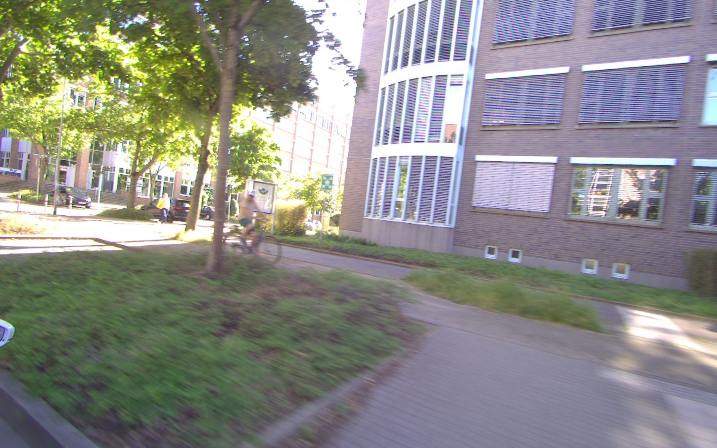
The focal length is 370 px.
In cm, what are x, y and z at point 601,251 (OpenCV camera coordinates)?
(933, 64, 1423)

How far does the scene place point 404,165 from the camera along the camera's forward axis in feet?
57.4

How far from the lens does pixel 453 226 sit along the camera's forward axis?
1706cm

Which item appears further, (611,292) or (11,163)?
(11,163)

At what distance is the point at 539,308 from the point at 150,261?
6497 millimetres

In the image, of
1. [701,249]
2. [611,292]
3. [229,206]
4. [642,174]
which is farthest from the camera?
[642,174]

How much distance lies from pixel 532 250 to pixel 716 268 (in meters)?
5.59

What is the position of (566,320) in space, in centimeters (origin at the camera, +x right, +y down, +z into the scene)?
(355, 143, 634)

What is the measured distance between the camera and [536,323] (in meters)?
6.17

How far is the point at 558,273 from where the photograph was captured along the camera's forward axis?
41.3 feet

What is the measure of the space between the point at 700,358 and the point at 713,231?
10.6 m

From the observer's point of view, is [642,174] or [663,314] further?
[642,174]

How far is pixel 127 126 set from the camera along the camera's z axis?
1873 cm

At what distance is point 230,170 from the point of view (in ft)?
17.7

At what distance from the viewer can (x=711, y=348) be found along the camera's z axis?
5943 mm

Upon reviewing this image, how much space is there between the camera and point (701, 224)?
12.7 meters

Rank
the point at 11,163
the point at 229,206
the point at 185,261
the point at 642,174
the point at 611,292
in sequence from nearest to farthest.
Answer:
the point at 229,206, the point at 185,261, the point at 611,292, the point at 642,174, the point at 11,163

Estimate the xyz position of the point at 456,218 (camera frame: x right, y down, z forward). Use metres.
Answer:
(4.47, -0.69, 17.09)

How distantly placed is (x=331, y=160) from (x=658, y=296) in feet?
236

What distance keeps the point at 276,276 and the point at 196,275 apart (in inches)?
46.9

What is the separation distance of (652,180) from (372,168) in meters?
11.7

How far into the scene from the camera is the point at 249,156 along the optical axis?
2926 centimetres

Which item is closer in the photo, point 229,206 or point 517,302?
point 229,206
